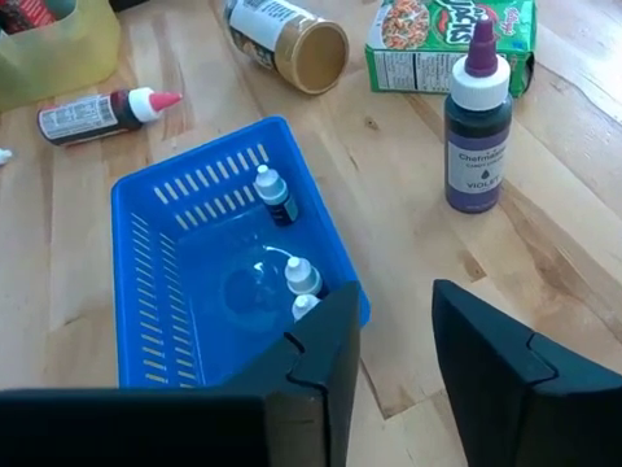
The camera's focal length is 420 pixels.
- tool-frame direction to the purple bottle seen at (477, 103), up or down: up
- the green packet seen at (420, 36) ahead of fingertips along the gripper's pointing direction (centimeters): 25.0
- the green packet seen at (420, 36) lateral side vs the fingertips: right
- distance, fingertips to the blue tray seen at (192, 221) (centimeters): 22.0
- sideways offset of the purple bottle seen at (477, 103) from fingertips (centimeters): 4.3 to the right
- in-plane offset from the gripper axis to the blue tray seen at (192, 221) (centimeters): 12.8 to the left, then 3.9 down
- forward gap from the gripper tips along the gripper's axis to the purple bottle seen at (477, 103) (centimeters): 11.4
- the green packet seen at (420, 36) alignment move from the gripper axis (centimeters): 3.1 to the right, then 8.0 up
